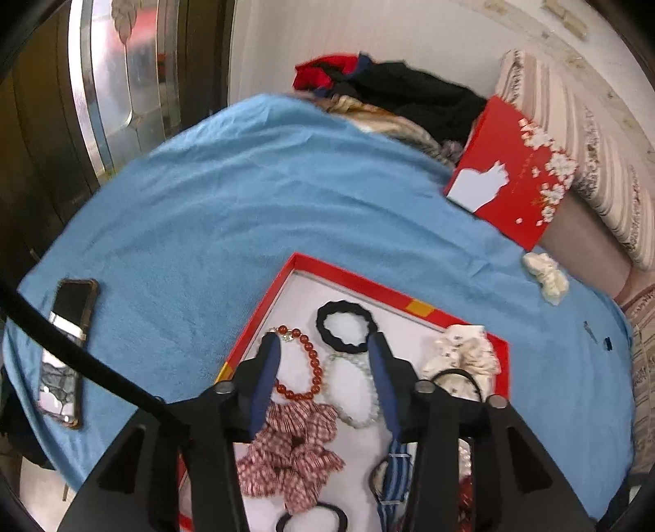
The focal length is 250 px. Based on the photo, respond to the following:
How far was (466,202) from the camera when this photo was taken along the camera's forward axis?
1.311 feet

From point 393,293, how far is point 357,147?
30.8 centimetres

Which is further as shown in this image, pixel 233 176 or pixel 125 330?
pixel 233 176

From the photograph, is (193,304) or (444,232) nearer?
(193,304)

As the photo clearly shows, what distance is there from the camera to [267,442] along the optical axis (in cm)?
13.0

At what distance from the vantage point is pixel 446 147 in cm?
48.2

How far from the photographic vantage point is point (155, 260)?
22.1cm

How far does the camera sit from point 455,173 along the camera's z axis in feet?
1.28

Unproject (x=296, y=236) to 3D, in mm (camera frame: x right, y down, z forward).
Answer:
(-33, -42, 280)

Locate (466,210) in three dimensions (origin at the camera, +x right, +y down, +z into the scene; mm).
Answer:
(263, -117, 409)

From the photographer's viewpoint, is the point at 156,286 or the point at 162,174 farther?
the point at 162,174

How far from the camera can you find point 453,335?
8.16 inches

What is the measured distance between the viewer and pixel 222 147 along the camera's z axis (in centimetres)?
35.0

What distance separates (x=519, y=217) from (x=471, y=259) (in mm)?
189

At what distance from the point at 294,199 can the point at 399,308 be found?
0.19m

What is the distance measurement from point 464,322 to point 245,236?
24.7 centimetres

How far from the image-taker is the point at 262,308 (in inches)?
7.93

